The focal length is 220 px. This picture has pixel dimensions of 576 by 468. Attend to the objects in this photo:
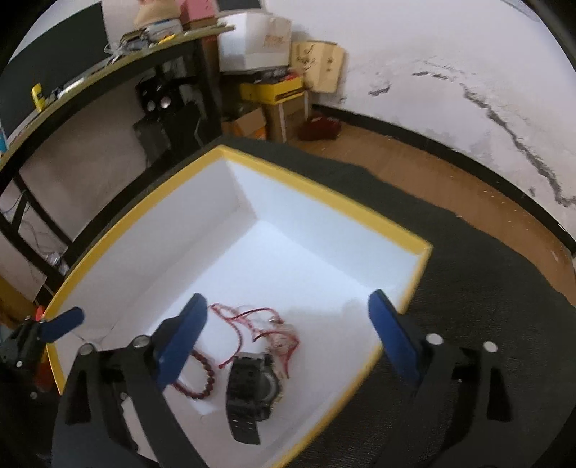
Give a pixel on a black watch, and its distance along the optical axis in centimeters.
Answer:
(254, 385), 12.9 centimeters

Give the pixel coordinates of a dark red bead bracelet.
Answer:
[202, 385]

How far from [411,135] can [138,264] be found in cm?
151.0

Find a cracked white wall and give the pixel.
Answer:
[468,90]

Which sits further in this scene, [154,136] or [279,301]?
[154,136]

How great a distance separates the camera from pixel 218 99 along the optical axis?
1093 mm

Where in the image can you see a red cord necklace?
(259, 324)

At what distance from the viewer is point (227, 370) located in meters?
0.185

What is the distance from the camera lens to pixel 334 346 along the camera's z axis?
0.195 meters

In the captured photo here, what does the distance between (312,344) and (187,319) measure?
148 millimetres

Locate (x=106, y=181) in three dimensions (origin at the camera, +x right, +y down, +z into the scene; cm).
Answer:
(-101.2, -30.1, 86.6)

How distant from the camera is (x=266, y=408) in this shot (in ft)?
0.445

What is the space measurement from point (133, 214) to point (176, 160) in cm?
82.7

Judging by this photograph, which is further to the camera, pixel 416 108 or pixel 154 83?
pixel 416 108

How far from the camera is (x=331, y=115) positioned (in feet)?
4.623

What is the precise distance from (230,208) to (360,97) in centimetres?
135.6

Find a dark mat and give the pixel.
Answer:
[486,288]

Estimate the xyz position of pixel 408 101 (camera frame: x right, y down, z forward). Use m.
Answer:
(0.716, -0.819, 1.006)

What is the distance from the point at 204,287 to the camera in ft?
0.796

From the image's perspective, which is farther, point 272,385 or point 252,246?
point 252,246

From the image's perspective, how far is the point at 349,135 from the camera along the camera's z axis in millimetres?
1284

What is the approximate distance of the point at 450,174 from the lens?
1.030 m
